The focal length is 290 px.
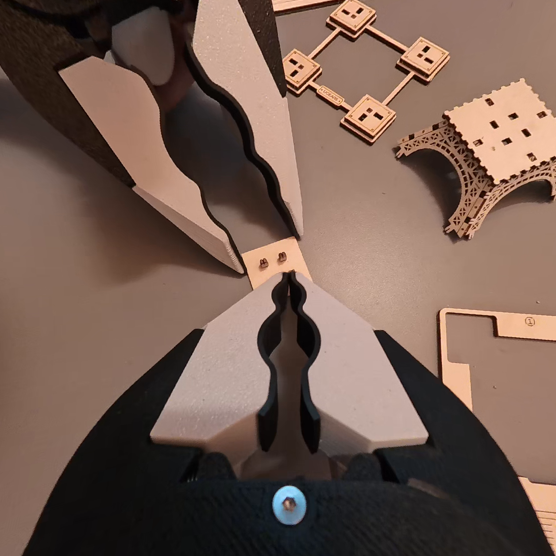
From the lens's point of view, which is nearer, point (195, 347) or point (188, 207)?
point (195, 347)

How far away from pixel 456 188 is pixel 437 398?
0.485ft

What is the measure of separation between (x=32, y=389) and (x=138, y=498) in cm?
14.6

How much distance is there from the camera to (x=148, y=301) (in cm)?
16.5

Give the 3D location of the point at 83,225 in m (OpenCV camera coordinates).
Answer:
(-0.115, -0.030, 0.183)

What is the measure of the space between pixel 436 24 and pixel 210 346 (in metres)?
0.26

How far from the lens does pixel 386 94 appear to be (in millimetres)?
197

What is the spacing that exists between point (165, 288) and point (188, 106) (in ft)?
0.41

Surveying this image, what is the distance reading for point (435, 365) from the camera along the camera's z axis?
5.65 inches

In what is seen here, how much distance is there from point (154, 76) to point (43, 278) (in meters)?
0.12

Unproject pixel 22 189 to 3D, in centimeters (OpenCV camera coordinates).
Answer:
(-15.7, -5.3, 19.3)

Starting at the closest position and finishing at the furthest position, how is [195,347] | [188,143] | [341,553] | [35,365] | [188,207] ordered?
1. [341,553]
2. [195,347]
3. [188,207]
4. [35,365]
5. [188,143]

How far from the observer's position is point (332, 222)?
17.2 cm

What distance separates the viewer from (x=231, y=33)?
0.400 feet

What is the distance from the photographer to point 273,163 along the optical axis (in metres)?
0.14

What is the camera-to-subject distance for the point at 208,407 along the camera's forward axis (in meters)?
0.07

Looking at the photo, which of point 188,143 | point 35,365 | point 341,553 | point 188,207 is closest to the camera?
point 341,553

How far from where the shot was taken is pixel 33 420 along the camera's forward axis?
149 mm

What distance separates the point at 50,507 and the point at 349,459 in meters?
0.06

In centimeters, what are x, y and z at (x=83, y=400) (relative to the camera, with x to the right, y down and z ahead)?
(-9.9, 6.4, 15.1)

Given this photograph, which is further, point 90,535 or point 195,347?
point 195,347

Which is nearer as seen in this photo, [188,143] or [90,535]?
[90,535]

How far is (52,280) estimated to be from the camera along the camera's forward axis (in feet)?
0.57
